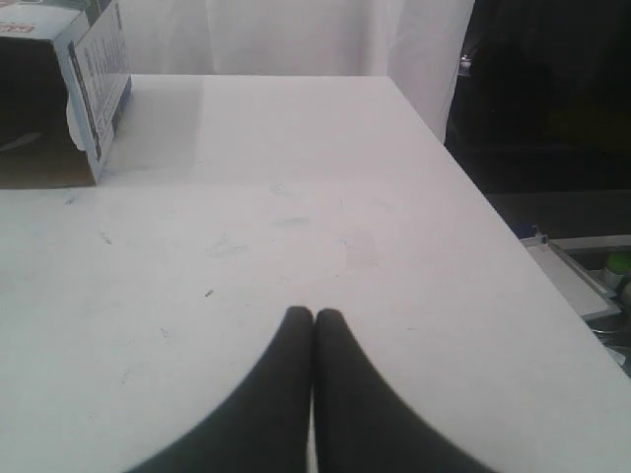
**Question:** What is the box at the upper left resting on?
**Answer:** It is resting on the white surface.

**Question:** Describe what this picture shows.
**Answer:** A mostly bare white surface with some dark scuff marks stretches out in front of a dark gripper, with part of a box at the upper left and a dark area off to the right.

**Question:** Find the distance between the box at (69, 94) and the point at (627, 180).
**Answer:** approx 158.1 centimetres

